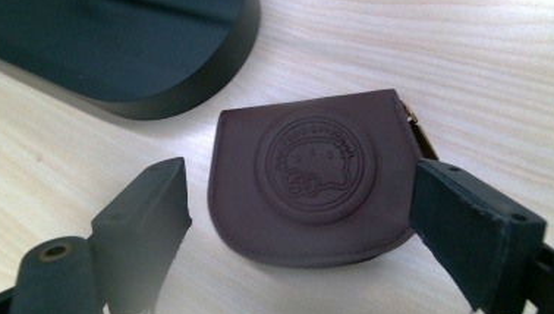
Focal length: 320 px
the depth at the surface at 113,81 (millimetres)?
234 millimetres
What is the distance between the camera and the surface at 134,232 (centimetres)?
6.5 centimetres
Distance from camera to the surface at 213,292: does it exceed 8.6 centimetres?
yes
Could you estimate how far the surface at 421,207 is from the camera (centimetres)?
9.3 centimetres
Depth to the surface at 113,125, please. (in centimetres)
22.4 centimetres
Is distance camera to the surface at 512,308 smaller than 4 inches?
yes
